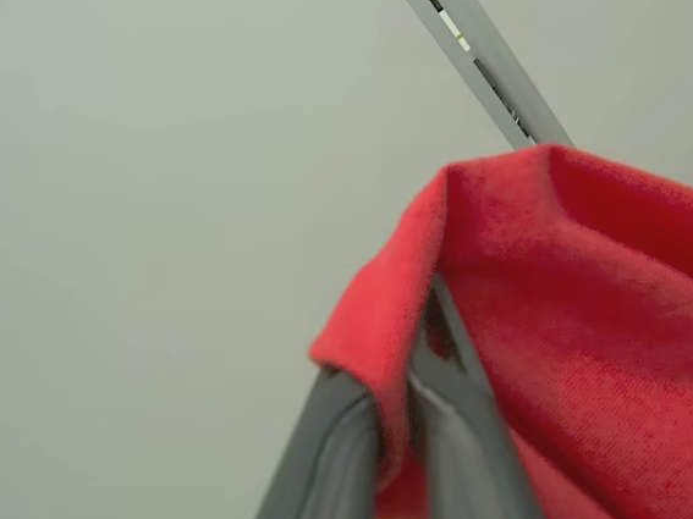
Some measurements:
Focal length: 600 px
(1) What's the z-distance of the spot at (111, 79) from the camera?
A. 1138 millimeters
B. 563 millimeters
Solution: B.
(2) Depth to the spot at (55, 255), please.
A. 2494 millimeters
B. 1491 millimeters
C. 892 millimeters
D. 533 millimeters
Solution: D.
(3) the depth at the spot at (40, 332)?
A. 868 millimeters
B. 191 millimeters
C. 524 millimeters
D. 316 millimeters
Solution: C.
